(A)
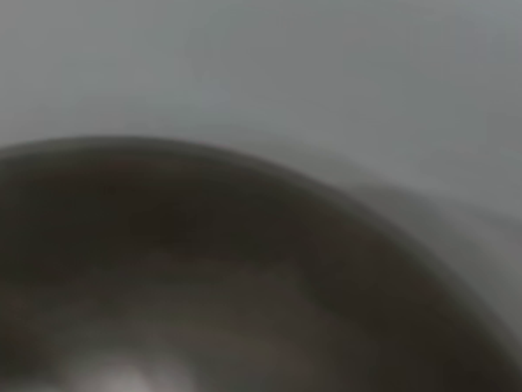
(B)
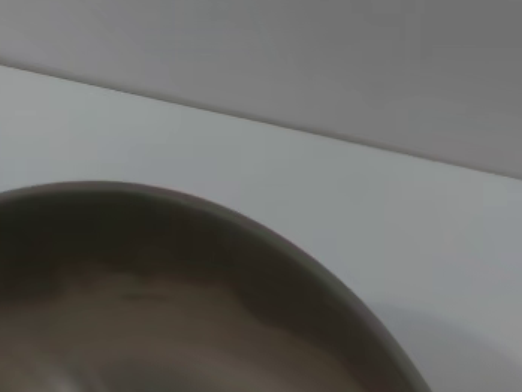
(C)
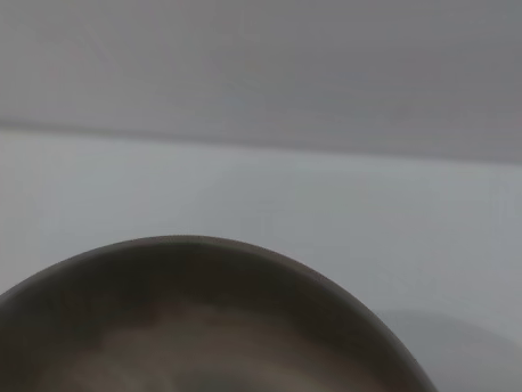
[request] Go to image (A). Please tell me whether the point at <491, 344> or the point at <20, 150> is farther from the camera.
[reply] That's the point at <20, 150>.
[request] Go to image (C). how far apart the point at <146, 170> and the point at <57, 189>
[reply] About 72 millimetres.
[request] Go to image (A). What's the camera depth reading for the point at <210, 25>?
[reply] Close to 351 millimetres.
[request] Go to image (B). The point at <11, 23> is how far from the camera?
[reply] It's 476 millimetres away.
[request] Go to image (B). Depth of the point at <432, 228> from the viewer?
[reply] That's 383 millimetres.
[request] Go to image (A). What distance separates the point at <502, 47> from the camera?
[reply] Close to 322 millimetres.
